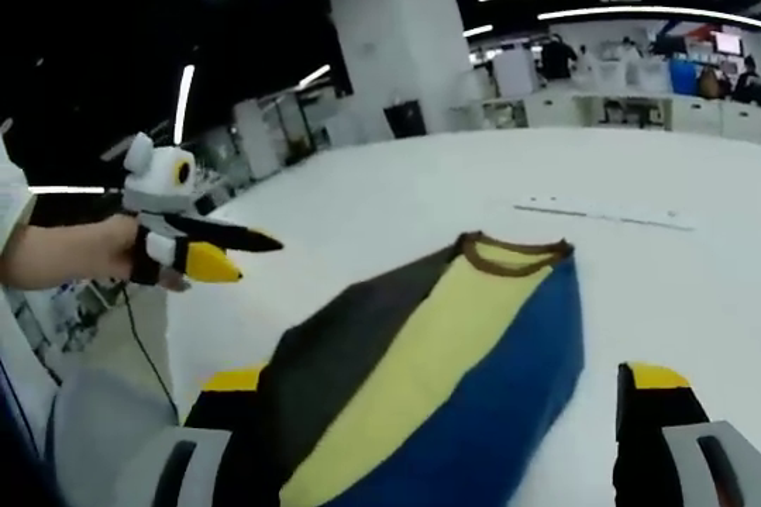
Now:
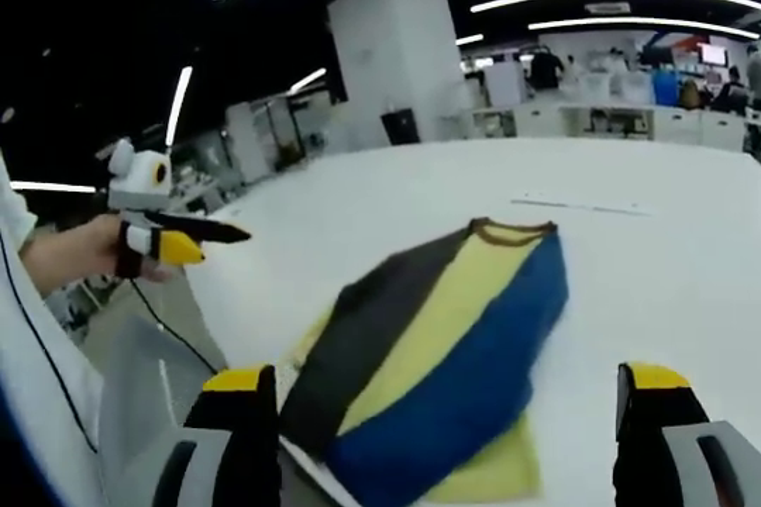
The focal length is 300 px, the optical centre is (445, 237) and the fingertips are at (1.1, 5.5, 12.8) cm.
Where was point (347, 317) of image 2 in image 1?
[288, 369]
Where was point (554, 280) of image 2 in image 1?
[567, 319]
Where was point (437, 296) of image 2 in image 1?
[407, 346]
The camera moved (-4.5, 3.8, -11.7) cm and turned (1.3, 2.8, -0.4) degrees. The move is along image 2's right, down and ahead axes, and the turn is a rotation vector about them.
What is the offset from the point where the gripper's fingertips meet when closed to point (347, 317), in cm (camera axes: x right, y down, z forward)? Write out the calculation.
Match in image 1: (288, 369)
Lens distortion: too large to triangulate
Estimated depth: about 35.2 cm
Right of the camera: about -12.3 cm
Down from the camera: about 10.0 cm
From the fingertips = (right, down, depth) - fingertips = (-12.3, 10.0, 35.2) - (1.1, 5.5, 12.8) = (-13.4, 4.5, 22.4) cm
Between the fingers? no
